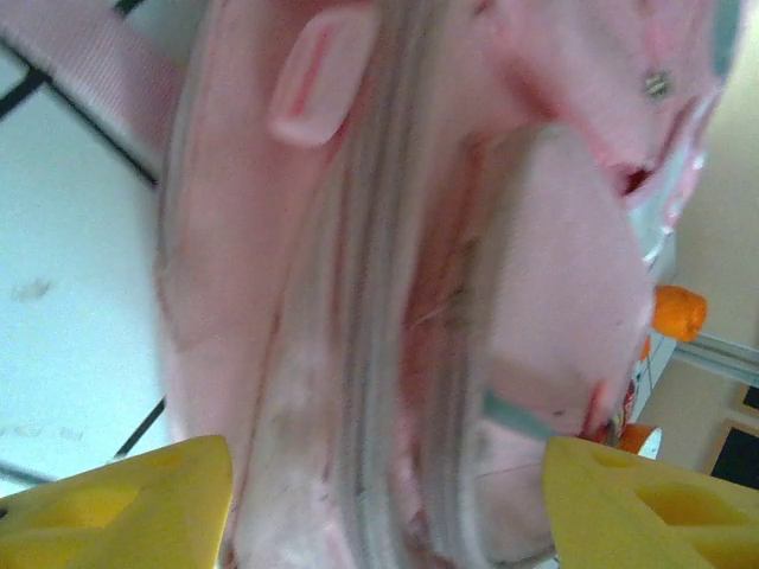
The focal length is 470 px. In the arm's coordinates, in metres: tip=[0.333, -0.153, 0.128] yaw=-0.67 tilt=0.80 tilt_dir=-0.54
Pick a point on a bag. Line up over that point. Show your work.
Bag: pixel (539, 136)
Where the gripper would land: (162, 305)
Error right in the picture ≈ 0.081 m
Error up in the picture ≈ 0.057 m
Picture right, in the arm's axes = (cos(yaw), sin(yaw)) = (cos(-0.67), sin(-0.67)) = (0.784, -0.621)
Picture up, in the arm's axes = (-sin(yaw), cos(yaw)) = (0.621, 0.784)
Move = error right * picture right + error up * picture up = 0.081 * (0.784, -0.621) + 0.057 * (0.621, 0.784) = (0.099, -0.006) m
Goal = tip + move = (0.333, -0.153) + (0.099, -0.006) = (0.432, -0.159) m
Length of the move = sqrt(0.099^2 + (-0.006)^2) = 0.099 m
Already lined up (within 0.02 m)? 0.099 >= 0.02, so no
